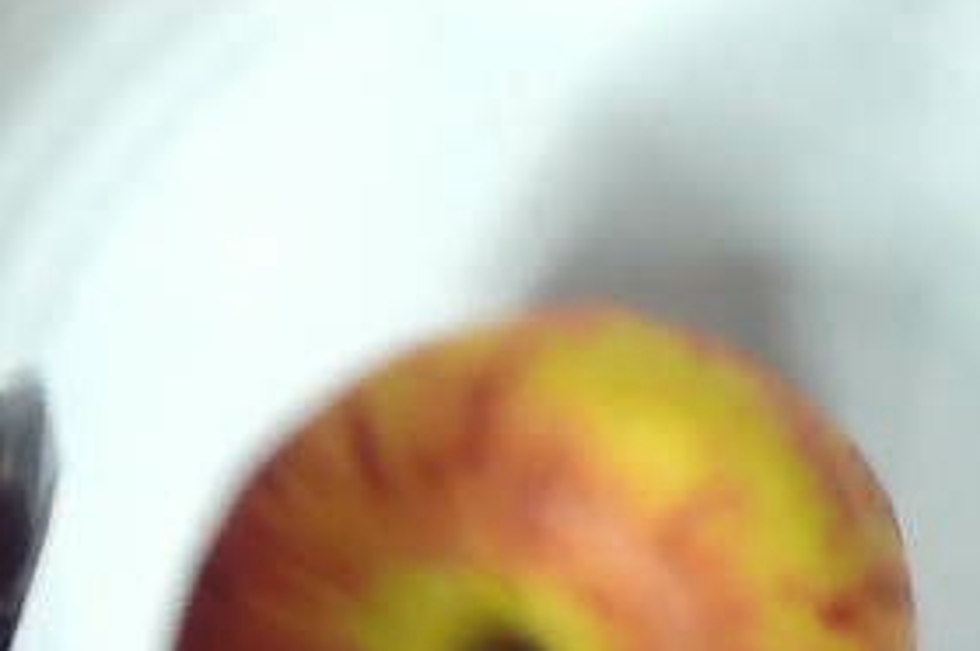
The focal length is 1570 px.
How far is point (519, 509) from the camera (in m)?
0.128
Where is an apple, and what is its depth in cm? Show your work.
Location: (568, 579)
Opposite edges: (176, 637), (911, 637)
Apparent size = 911 - 176 = 735 px
True size ~ 6.2 cm
Depth = focal length * true size / apparent size = 1570 * 6.2 / 735 = 13.2 cm
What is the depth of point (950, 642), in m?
0.189
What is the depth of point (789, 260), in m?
0.196
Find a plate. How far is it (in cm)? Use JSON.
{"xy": [778, 19], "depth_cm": 19.2}
